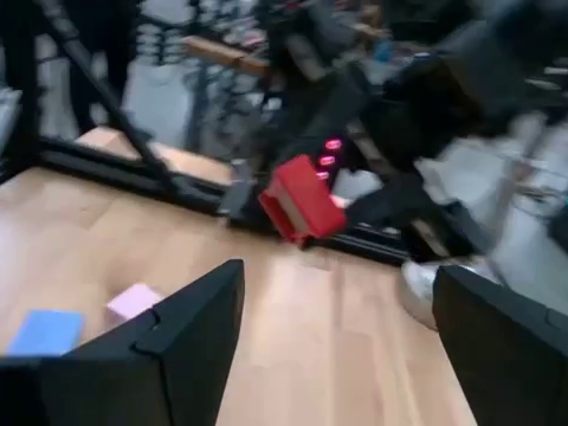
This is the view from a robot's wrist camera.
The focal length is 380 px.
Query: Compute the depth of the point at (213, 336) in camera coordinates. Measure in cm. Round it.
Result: The distance between the camera and the point at (213, 336) comes out to 8 centimeters.
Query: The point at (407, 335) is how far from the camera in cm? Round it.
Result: Relative to the camera, the point at (407, 335) sits at a depth of 50 centimeters.
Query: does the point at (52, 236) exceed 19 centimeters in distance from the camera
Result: Yes.
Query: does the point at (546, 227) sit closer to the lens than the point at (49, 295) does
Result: No.
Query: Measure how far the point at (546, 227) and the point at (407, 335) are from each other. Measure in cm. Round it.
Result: Measured in 3D, the distance from the point at (546, 227) to the point at (407, 335) is 363 centimeters.
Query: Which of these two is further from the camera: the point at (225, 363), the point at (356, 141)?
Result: Between the point at (225, 363) and the point at (356, 141), the object deeper in the scene is the point at (356, 141).
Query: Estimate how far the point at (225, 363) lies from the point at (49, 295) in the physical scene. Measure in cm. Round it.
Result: Measured point to point, the point at (49, 295) and the point at (225, 363) are 39 centimeters apart.
